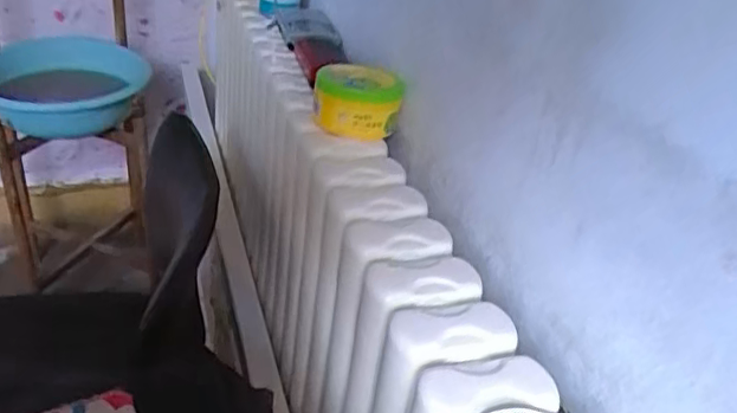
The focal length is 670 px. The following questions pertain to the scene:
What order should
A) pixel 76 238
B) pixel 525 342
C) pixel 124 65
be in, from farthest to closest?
pixel 76 238
pixel 124 65
pixel 525 342

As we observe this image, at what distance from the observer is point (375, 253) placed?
22.04 inches

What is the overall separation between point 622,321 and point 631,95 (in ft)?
0.474

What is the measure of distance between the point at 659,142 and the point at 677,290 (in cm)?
8.7

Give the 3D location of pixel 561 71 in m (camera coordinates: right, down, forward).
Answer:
(0.141, -0.098, 0.488)

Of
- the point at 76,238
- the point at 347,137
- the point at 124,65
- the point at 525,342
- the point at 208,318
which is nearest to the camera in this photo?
the point at 525,342

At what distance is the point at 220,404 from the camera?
526mm

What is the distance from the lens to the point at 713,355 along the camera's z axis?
14.22 inches

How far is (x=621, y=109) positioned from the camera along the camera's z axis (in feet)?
1.392

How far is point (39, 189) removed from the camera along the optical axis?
1739 mm

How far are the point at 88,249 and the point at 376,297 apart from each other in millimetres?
1337

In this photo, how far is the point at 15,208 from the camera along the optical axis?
1.554 meters

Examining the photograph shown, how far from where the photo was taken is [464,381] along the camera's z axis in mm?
446

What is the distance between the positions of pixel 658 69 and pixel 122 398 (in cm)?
40.9

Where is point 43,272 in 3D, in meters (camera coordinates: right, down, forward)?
(-0.830, 0.169, 1.701)

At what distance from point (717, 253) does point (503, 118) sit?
9.69 inches

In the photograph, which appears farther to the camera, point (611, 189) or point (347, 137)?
point (347, 137)

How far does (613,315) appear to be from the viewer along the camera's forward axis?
17.43 inches

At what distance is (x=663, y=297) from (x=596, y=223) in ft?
0.236

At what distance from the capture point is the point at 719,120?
0.355 m

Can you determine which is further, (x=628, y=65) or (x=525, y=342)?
(x=525, y=342)

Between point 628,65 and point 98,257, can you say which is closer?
point 628,65

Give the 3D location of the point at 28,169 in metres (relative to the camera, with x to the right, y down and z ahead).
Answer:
(-0.879, -0.095, 1.727)
